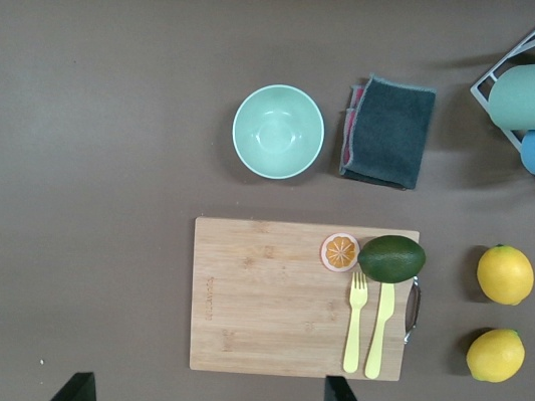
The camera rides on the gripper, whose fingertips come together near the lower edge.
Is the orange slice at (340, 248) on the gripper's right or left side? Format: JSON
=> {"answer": "right"}
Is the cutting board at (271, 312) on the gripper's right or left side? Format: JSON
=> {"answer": "right"}
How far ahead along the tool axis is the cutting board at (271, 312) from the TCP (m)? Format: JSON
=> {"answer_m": 0.416}
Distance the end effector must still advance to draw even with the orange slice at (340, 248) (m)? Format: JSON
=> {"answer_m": 0.405}
